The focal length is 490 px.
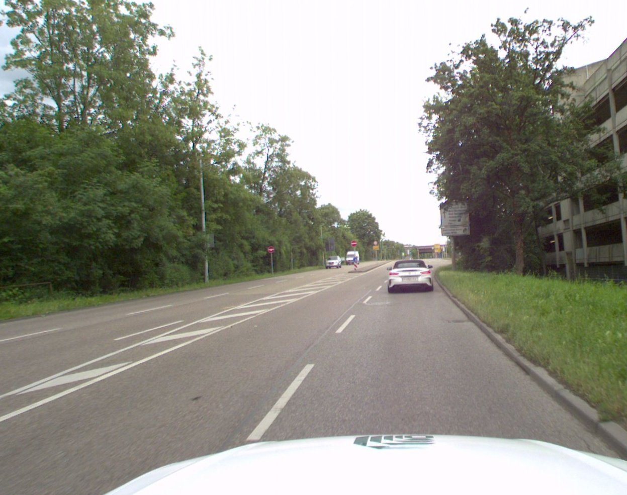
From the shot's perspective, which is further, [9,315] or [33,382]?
[9,315]

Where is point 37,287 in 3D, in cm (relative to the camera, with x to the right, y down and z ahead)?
(-1069, 160, 2134)

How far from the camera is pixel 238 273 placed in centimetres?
4117

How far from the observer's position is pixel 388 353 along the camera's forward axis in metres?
7.43

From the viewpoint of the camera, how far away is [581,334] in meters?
6.09

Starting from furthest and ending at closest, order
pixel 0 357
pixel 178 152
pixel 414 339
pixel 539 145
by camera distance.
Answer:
pixel 178 152, pixel 539 145, pixel 0 357, pixel 414 339

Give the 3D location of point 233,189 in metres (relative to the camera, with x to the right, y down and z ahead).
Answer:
(-6.09, -4.62, 40.73)

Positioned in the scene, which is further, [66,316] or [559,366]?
[66,316]

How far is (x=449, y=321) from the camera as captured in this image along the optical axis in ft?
34.3

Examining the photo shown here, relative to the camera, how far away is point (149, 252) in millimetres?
27180

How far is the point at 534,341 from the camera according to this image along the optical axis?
6.19m

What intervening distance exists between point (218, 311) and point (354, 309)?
14.7 ft

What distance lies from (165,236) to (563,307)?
23.0 meters

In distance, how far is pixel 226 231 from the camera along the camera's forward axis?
39.3 meters

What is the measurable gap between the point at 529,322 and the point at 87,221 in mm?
18908

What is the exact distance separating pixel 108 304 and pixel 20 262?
353cm

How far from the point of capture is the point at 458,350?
729cm

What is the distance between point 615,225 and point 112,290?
35129 millimetres

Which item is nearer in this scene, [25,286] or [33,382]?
[33,382]

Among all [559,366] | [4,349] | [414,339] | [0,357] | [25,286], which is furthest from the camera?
[25,286]

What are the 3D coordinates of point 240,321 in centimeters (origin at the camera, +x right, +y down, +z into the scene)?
(-172, 183, 1260)

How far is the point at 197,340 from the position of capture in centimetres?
978

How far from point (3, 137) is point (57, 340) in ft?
55.6
